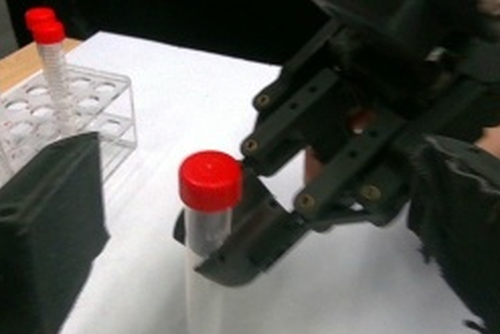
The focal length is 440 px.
The depth at the red cap at (x=209, y=173) is 6 in.
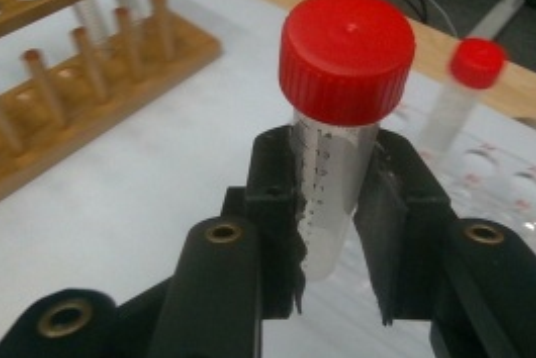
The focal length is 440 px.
The depth at the red screw cap at (x=476, y=63) is 7 in.
